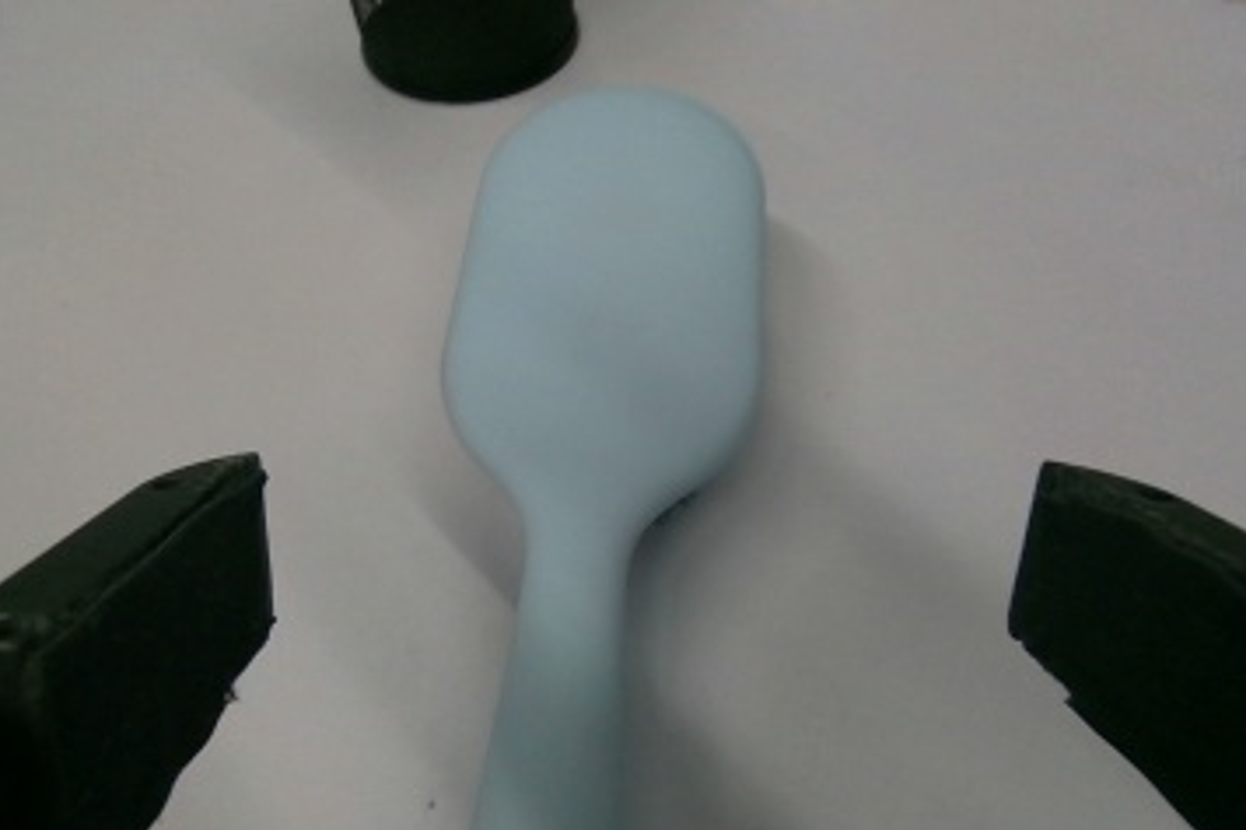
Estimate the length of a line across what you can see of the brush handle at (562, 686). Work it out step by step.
Real size ≈ 2.2 cm
Edge pixels: (506, 682), (621, 691)
Apparent size = √((621 - 506)² + (691 - 682)²) = 115 px
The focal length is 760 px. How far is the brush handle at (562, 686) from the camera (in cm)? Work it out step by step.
Distance = focal length × real size / apparent size = 760 × 2.2 / 115 = 14.5 cm
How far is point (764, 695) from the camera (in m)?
0.160
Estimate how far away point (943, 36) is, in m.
0.276
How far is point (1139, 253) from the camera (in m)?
0.217
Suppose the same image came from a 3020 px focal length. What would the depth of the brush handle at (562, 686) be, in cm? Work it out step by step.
Distance = focal length × real size / apparent size = 3020 × 2.2 / 115 = 57.8 cm
